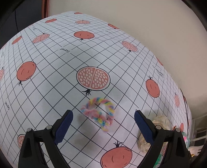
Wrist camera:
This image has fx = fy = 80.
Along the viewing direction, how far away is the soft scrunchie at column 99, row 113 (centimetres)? 14.0 centimetres
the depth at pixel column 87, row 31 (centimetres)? 24.0 centimetres
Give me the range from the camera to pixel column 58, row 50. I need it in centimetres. 17.1 centimetres
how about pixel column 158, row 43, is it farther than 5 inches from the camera yes
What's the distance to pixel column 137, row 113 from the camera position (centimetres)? 9.8 centimetres
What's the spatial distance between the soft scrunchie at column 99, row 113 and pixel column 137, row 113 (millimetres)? 69 millimetres
